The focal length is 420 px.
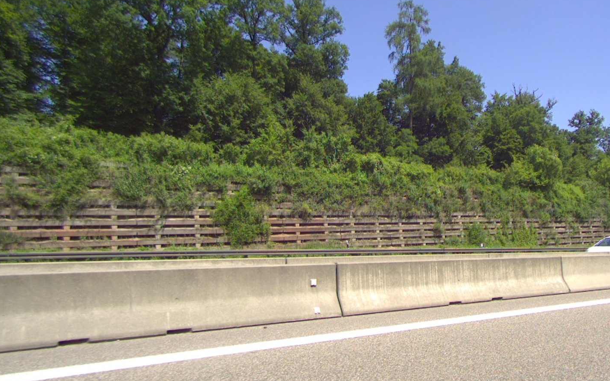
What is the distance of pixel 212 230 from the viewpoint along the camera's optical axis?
29.3 metres

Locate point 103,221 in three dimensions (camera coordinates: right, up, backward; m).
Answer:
(-11.94, -1.85, -26.52)

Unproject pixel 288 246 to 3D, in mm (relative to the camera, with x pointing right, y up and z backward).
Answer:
(-979, -3364, -26508)

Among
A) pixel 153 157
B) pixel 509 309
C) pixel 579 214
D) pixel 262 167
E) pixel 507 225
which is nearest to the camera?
pixel 509 309

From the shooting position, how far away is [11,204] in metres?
24.6

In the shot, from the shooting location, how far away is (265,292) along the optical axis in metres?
6.27

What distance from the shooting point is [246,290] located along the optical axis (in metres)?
6.16

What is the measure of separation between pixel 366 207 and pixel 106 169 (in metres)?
18.8

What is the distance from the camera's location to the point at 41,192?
83.7 feet

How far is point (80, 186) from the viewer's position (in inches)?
1035

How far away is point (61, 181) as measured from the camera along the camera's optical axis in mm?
25739

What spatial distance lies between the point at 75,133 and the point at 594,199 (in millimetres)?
54920

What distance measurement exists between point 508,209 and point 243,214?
2834 centimetres

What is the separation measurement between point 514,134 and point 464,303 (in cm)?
7485

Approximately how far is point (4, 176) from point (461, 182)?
34878 mm

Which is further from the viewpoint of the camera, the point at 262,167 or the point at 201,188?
the point at 262,167

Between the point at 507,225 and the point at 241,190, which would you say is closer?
the point at 241,190

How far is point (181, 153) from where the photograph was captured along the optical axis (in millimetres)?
29925

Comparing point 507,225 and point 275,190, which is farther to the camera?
point 507,225

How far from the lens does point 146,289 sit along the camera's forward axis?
5.58m

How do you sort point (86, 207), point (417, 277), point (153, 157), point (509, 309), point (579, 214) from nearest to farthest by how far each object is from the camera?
1. point (509, 309)
2. point (417, 277)
3. point (86, 207)
4. point (153, 157)
5. point (579, 214)

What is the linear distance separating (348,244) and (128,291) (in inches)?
970

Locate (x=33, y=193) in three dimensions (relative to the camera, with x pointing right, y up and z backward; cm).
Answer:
(-1490, -22, -2496)
